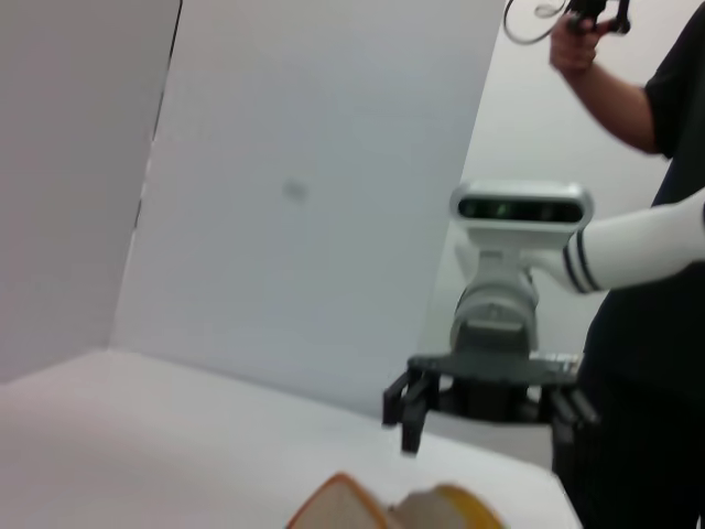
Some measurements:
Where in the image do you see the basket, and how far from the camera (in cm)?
This photo doesn't show any basket.

Find a person. Give the pixel, then the depth in cm.
(654, 342), 81 centimeters

